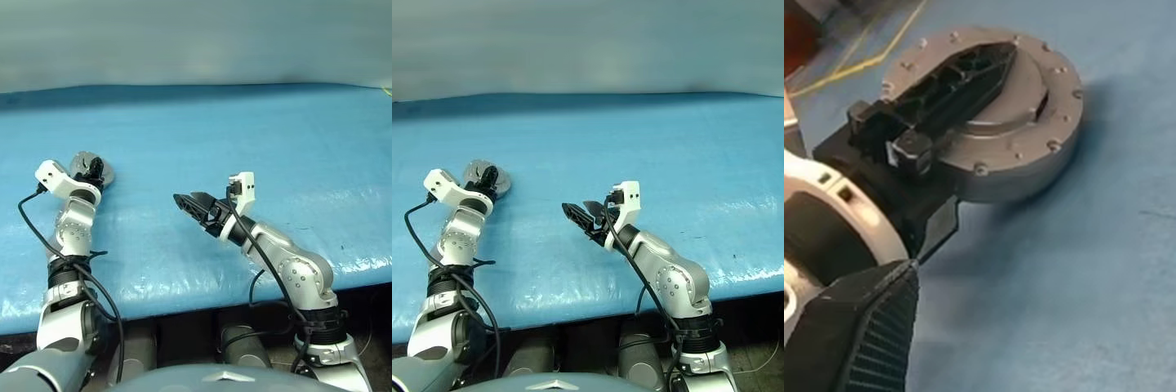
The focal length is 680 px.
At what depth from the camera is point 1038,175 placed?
31.9 cm

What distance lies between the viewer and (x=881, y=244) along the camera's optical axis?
26.7 cm

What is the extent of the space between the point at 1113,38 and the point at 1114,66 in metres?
0.030

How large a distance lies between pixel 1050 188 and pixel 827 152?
0.358 ft

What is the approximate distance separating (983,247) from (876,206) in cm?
8.3

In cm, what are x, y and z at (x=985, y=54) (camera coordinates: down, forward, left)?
(-6.7, 32.3, -0.3)

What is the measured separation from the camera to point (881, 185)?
0.284 metres

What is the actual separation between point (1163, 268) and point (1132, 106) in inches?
4.39

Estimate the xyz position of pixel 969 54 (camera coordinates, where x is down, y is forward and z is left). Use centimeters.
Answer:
(-6.6, 32.2, 0.4)

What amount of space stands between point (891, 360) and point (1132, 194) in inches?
8.44

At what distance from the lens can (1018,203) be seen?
348 mm

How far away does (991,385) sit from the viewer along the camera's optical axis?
272mm

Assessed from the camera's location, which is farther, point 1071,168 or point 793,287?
point 1071,168

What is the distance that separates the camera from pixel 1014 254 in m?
0.321

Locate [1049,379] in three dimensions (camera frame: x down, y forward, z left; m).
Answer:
(0.068, 0.252, -0.026)

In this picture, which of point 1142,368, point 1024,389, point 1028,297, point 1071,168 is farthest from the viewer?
point 1071,168

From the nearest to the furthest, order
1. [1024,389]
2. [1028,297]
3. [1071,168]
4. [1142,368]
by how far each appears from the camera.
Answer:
[1142,368] < [1024,389] < [1028,297] < [1071,168]

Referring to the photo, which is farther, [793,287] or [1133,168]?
[1133,168]

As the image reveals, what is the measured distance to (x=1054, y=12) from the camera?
1.583ft

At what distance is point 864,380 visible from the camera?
77 millimetres

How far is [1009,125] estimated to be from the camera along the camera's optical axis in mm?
311

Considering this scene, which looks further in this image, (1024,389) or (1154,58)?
(1154,58)

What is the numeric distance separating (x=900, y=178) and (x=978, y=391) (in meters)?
0.093
